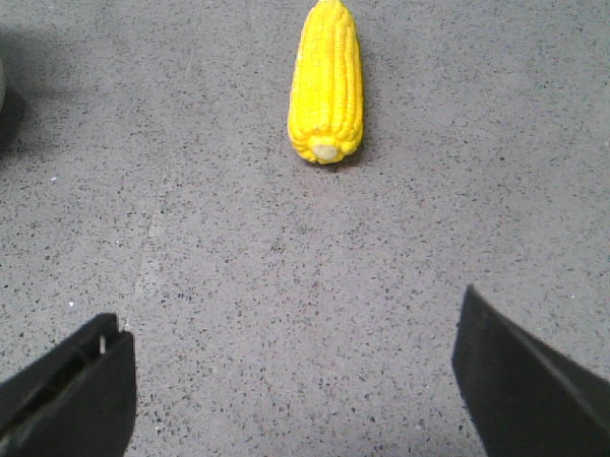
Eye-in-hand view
Input: Tell me whether the hand should shift up or down, as the wrist camera sees it, to point at the yellow corn.
Output: up
Input: Is the yellow corn located on the left relative to the gripper in this image? Reply YES or NO.
Output: NO.
